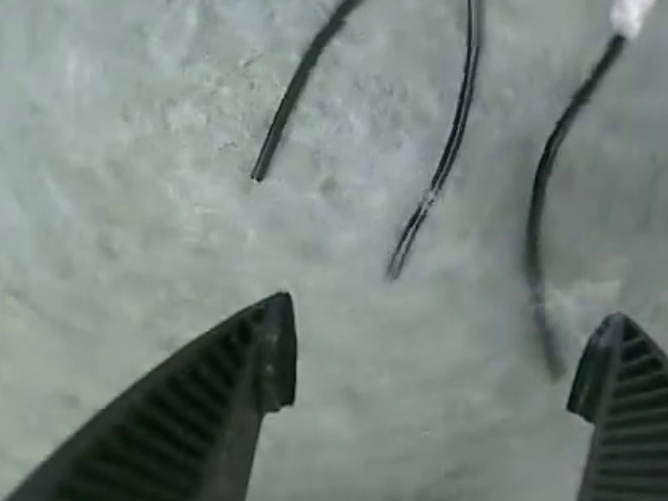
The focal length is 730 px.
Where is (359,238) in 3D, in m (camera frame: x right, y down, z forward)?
(0.009, -0.004, 0.243)

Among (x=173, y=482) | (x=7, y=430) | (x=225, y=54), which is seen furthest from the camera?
(x=7, y=430)

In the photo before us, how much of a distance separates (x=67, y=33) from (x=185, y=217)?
0.211ft

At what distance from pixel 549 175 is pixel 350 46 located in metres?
0.082

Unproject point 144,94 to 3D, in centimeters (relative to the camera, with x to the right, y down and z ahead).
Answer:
(-5.7, -4.7, 21.9)

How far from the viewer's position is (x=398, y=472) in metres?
0.270

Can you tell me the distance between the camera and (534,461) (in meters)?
0.278

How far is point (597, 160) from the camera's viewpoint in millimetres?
249

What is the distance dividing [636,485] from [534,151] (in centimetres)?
17.1

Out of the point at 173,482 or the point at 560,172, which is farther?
the point at 560,172

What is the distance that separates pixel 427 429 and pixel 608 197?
4.12 inches

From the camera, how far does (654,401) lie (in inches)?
4.07

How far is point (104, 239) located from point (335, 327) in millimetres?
81

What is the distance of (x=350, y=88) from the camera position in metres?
0.229

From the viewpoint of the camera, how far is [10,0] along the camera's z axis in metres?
0.206

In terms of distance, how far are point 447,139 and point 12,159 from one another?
135 millimetres

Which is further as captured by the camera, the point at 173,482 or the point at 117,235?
the point at 117,235

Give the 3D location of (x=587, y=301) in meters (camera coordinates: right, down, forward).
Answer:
(0.092, 0.018, 0.264)

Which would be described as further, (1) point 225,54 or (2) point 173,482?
(1) point 225,54

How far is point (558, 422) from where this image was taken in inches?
10.84

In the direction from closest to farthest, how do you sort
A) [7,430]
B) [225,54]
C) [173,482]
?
1. [173,482]
2. [225,54]
3. [7,430]

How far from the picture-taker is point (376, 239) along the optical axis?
244 millimetres

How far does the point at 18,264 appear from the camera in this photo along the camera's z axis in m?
0.228
